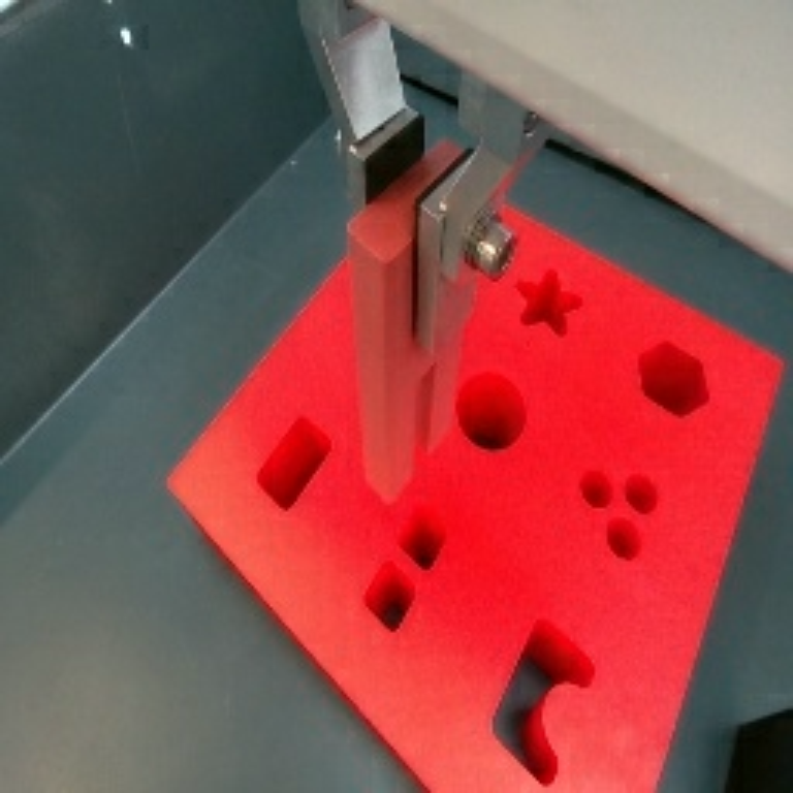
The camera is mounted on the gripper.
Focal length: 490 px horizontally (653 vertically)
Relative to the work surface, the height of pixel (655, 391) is 0.9 inches.
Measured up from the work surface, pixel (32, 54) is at 5.0 inches.
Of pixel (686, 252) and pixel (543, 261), pixel (543, 261) is higher.
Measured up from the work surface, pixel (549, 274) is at 1.9 inches.
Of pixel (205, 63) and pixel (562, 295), pixel (205, 63) is higher.
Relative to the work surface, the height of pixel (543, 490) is 2.0 inches.
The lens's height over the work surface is 10.3 inches.
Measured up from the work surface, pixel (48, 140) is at 3.8 inches.
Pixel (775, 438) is 0.0 inches above the work surface.
